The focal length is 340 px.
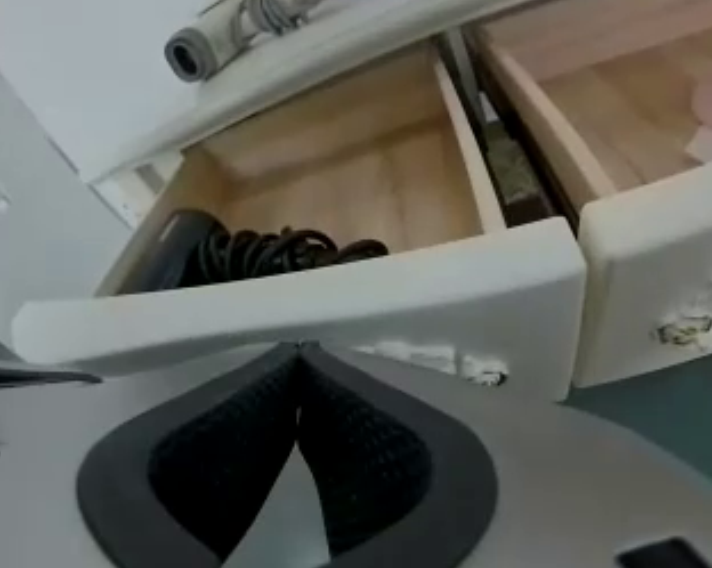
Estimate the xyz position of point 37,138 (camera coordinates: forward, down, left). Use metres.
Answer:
(0.738, -0.385, 0.997)

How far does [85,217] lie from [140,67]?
613mm

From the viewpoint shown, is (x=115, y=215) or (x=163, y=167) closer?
(x=163, y=167)

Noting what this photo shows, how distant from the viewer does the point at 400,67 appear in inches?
11.29

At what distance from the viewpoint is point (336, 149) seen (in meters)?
0.365

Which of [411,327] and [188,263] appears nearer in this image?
[411,327]

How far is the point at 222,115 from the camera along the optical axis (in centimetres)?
26.0

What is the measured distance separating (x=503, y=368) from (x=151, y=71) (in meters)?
0.859

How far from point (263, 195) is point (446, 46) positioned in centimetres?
24.9

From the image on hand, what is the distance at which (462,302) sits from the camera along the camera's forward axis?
0.109m

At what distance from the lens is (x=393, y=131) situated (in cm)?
34.1

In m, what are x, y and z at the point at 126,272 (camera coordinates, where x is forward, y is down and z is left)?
(0.271, 0.001, 0.200)

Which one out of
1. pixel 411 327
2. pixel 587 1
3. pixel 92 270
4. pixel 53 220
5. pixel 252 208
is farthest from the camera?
pixel 92 270

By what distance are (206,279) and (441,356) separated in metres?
0.204

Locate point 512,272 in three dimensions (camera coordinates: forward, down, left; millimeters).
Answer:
(104, -2, -47)

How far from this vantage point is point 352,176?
331 mm

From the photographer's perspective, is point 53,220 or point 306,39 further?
point 53,220

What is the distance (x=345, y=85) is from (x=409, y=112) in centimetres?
7.3

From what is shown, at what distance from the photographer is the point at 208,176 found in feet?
1.254

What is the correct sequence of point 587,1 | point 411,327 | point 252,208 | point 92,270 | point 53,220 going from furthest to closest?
point 92,270 → point 53,220 → point 252,208 → point 587,1 → point 411,327

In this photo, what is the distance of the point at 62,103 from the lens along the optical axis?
67.3cm

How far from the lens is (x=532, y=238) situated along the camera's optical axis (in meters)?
0.103

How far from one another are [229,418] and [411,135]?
316 mm
